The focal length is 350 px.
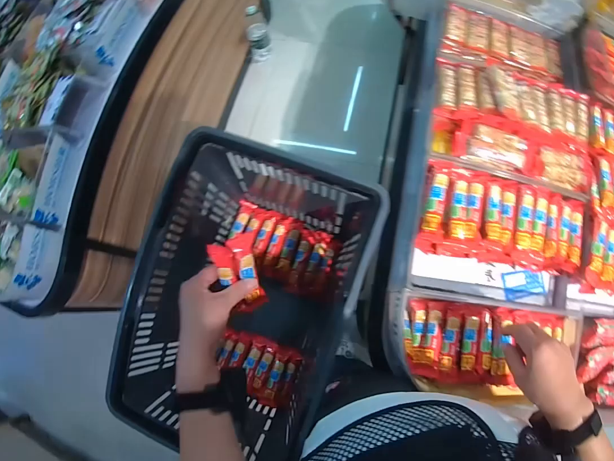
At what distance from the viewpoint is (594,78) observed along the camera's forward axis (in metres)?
0.449

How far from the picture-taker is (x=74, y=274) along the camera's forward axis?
70.0 centimetres

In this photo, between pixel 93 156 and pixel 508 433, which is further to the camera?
pixel 93 156

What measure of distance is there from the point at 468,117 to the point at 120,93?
791 mm

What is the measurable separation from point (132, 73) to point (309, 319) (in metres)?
0.757

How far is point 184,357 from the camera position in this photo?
379 mm

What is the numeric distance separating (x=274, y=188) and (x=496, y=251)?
456mm

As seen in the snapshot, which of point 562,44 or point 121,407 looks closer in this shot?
point 121,407

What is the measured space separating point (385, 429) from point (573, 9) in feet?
2.688

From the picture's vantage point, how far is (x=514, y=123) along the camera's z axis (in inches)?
18.19

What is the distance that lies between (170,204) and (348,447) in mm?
416

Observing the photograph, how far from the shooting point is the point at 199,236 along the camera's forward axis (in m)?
0.610

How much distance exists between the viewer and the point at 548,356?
11.87 inches

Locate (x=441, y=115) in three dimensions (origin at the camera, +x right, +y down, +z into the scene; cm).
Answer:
(19.9, -18.3, 49.4)

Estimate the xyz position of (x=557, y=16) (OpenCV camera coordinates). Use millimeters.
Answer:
(467, -463, 476)

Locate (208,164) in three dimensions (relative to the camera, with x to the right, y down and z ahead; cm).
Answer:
(-17.5, -11.6, 58.8)

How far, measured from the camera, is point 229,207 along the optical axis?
0.678 metres

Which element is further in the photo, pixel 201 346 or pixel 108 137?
pixel 108 137

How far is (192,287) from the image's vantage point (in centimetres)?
42.0

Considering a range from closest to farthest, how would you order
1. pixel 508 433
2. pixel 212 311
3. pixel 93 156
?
pixel 508 433 → pixel 212 311 → pixel 93 156

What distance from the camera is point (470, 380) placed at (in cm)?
46.0

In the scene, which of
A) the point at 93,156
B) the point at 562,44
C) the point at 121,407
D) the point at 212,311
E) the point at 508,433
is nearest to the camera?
the point at 508,433

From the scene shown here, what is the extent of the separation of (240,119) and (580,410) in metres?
1.498
